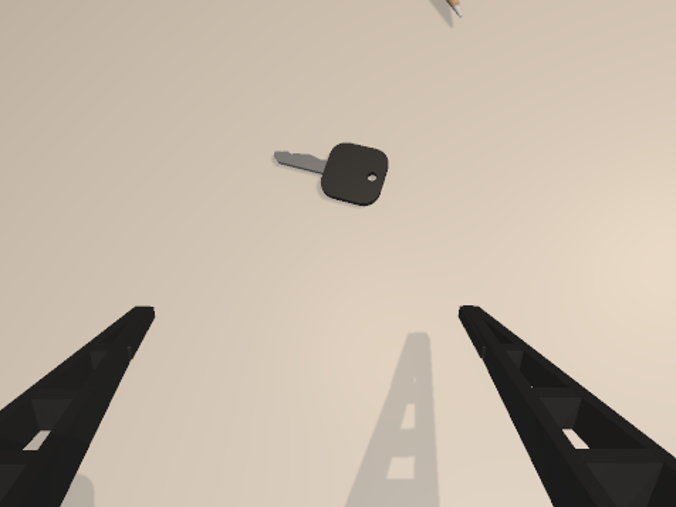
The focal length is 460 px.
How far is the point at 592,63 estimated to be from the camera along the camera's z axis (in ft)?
0.66

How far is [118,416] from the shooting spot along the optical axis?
180 millimetres

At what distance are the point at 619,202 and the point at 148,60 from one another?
0.22m

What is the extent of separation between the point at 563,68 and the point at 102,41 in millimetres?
226

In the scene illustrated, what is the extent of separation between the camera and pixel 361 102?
0.21 metres

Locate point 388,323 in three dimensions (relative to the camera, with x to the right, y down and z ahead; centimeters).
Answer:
(1.9, 2.6, 18.0)

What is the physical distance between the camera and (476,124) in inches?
7.77

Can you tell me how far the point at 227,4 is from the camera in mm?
228

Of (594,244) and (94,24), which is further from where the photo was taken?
(94,24)

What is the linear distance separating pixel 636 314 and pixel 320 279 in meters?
0.11

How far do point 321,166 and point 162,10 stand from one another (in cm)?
13.1

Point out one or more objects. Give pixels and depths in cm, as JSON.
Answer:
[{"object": "key", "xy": [344, 171], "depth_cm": 19.4}]

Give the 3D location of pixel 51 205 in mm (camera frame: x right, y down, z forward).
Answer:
(-135, -23, 207)

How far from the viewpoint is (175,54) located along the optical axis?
0.733 ft

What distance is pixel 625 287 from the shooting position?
175 millimetres

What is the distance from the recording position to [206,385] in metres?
0.18
